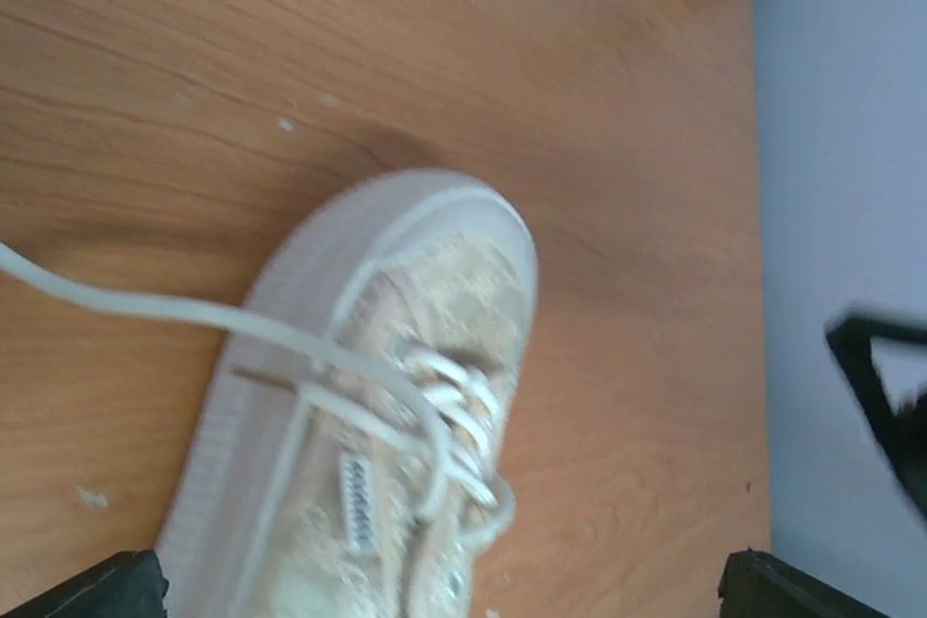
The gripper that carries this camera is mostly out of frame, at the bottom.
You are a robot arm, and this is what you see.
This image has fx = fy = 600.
Question: Relative to the gripper, how far over to the left or right is the shoe, in millimeters?
Answer: For the shoe: 25 mm to the left.

